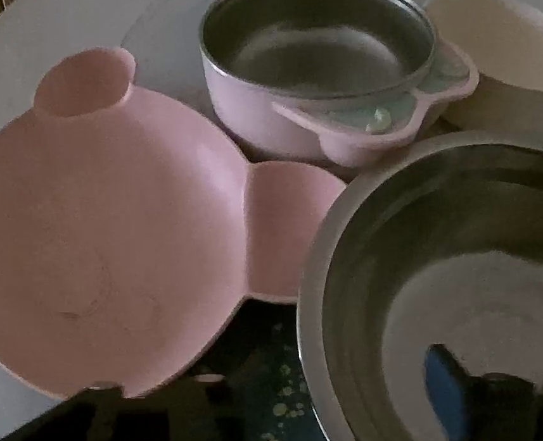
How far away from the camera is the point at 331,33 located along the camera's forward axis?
269mm

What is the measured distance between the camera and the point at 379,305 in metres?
0.204

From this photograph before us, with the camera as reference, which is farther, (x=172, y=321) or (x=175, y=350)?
(x=172, y=321)

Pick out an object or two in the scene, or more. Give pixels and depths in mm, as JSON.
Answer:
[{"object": "pink plate", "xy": [105, 232], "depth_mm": 243}]

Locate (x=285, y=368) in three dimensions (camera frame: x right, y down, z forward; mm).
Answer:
(5, 64, 201)

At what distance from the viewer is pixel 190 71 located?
12.60 inches

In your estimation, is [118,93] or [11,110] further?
[11,110]

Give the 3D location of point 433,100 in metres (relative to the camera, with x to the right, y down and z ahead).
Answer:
(0.071, -0.055, 0.199)

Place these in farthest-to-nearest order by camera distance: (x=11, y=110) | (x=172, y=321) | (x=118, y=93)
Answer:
(x=11, y=110), (x=118, y=93), (x=172, y=321)

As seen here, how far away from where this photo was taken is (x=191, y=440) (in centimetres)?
7.6

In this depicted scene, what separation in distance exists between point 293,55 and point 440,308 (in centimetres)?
16.5

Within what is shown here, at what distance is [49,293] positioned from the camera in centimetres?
22.1

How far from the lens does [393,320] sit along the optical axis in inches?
8.18

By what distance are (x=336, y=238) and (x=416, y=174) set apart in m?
0.051

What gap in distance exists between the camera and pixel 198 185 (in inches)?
9.56

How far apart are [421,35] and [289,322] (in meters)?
0.164

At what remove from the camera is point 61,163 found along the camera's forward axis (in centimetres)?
26.1

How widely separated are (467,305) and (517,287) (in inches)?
1.21
